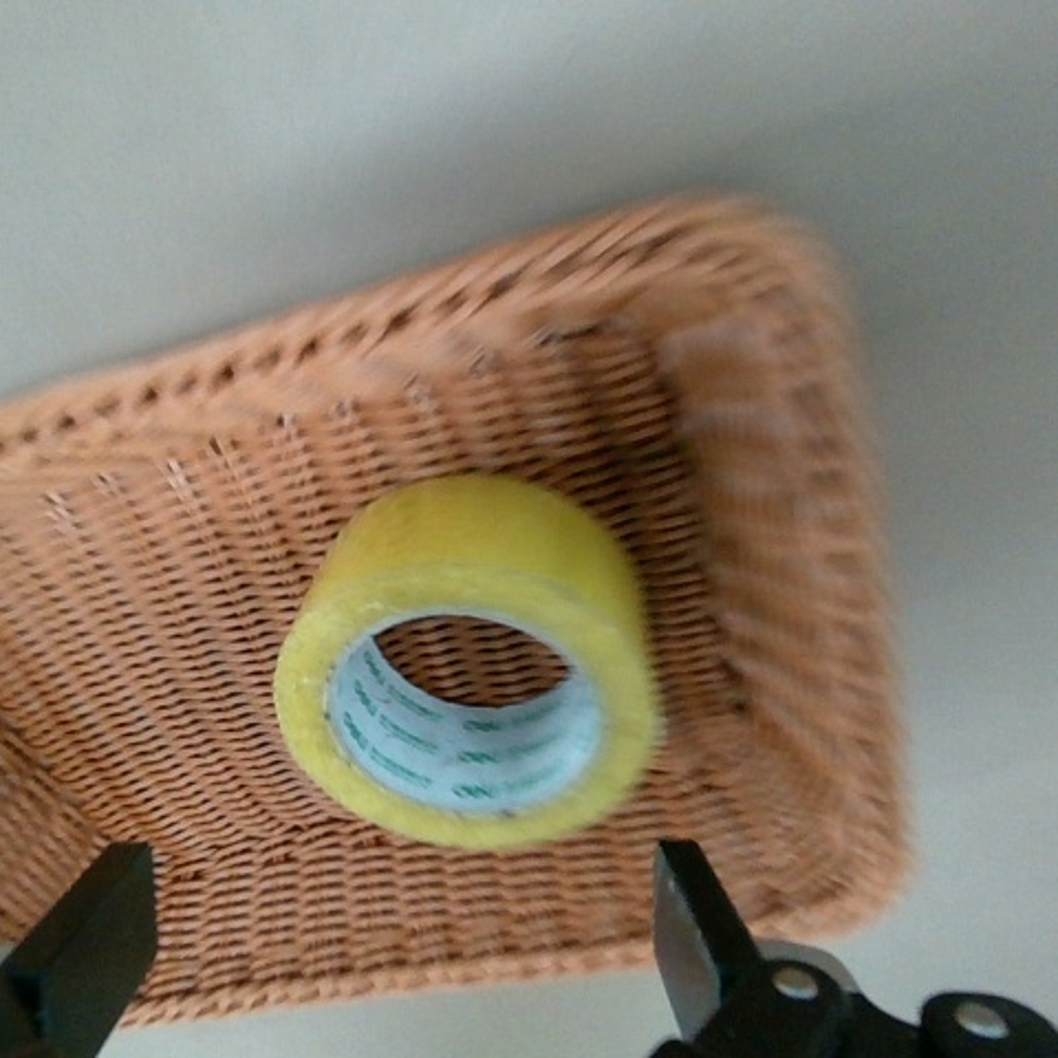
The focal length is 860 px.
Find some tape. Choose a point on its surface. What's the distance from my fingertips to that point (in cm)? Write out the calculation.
Where the fingertips would meet: at (407, 861), depth: about 16.4 cm
Tape: at (477, 545), depth: about 22.8 cm
Ahead = object depth - fingertip depth = 22.8 - 16.4 = 6.4 cm
Right of the fingertips: about 1.5 cm
Down from the fingertips: about -6.0 cm
Distance = sqrt(ahead^2 + right^2 + down^2) = sqrt(6.4^2 + 1.5^2 + (-6.0)^2) = 8.9 cm
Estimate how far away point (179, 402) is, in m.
0.20
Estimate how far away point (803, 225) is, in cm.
22.9
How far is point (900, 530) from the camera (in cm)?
27.2
